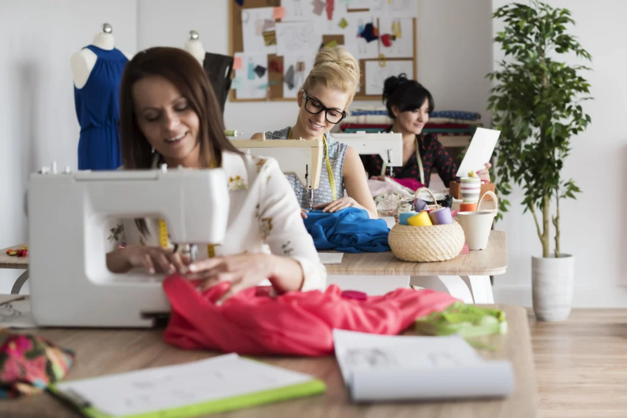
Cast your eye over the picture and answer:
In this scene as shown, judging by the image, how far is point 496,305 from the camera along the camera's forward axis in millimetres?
1347

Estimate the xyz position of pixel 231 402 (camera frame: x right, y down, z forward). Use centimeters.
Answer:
(-10, 23, 85)

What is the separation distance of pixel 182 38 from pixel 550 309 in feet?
10.5

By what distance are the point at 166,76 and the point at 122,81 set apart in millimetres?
116

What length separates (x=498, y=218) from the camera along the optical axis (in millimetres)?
4406

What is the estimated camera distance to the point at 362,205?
277 centimetres

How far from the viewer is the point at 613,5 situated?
434 centimetres

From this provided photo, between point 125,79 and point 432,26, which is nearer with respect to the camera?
point 125,79

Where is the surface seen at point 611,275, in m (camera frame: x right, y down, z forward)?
(1.87, 0.42, 4.53)

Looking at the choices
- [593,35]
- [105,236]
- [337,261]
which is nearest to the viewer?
[105,236]

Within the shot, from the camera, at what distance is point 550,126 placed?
405 cm

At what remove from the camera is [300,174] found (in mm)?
2379

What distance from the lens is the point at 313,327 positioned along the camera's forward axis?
106cm

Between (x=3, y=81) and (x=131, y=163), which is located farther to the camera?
(x=3, y=81)

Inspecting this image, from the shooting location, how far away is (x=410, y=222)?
2.02m

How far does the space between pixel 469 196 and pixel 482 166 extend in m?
0.63

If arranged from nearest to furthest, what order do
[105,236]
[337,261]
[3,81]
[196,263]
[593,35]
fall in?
[196,263] → [105,236] → [337,261] → [3,81] → [593,35]

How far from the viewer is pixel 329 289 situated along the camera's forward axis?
1328 millimetres

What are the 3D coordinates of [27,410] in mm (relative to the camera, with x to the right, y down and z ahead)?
(-344, 243, 871)

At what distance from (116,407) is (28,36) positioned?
3.48m

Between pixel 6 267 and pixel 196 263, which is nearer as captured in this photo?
pixel 196 263

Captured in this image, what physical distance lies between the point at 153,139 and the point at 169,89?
12 cm

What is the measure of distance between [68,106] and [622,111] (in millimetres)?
3321
